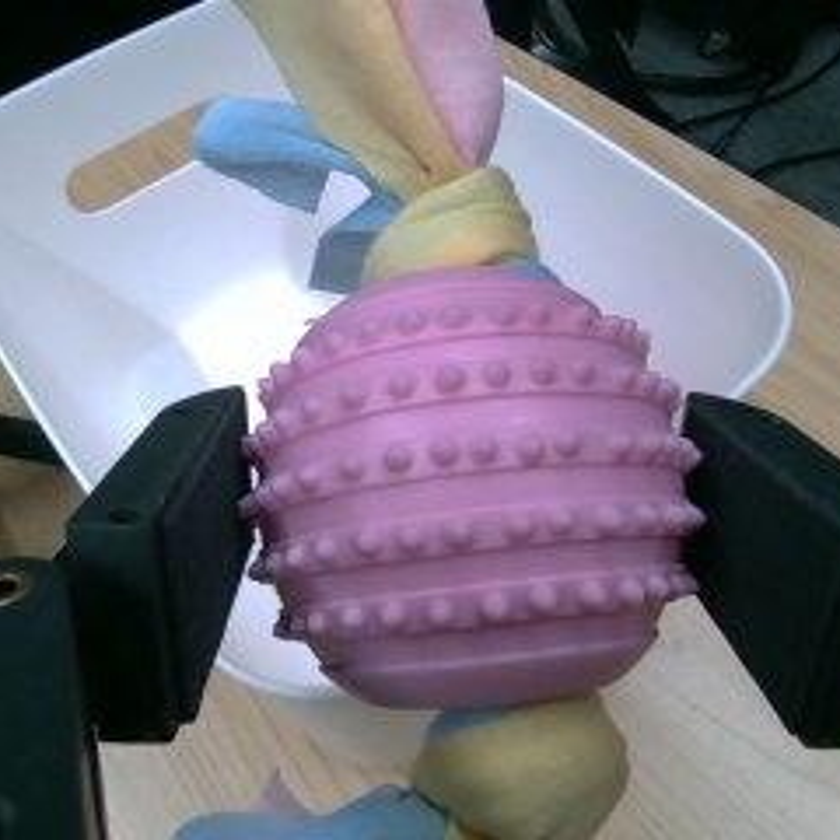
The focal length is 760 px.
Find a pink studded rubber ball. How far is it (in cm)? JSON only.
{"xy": [470, 512], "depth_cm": 7.3}
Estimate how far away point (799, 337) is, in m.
0.371
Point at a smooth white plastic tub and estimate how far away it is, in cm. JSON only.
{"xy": [141, 302], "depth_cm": 37.5}
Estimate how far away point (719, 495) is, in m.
0.089
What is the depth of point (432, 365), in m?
0.079
